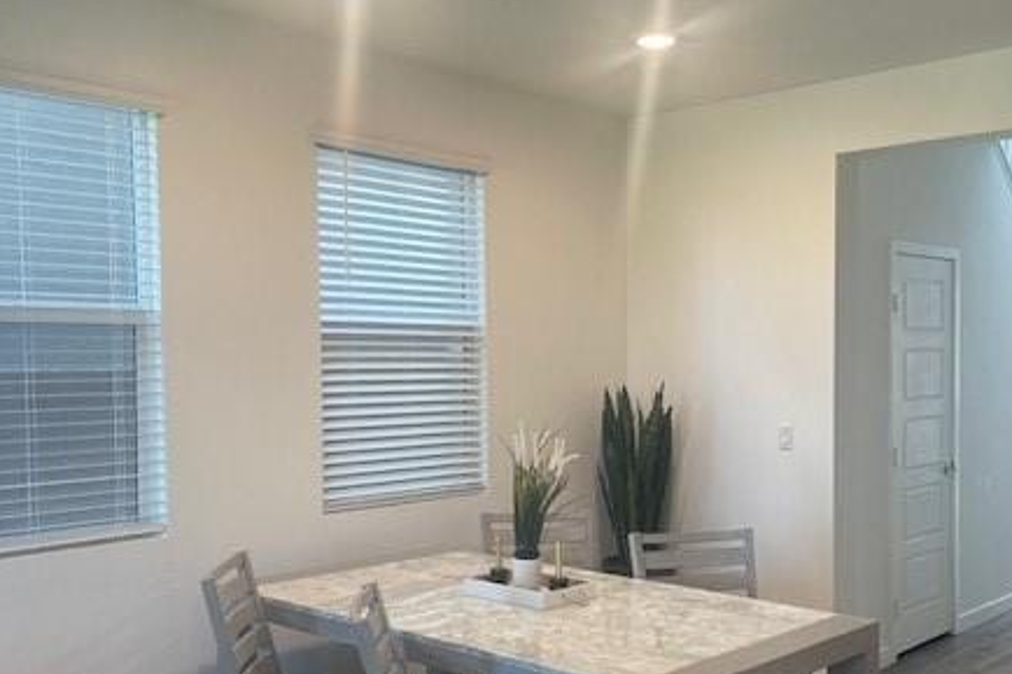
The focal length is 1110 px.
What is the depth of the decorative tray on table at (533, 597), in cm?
332.8
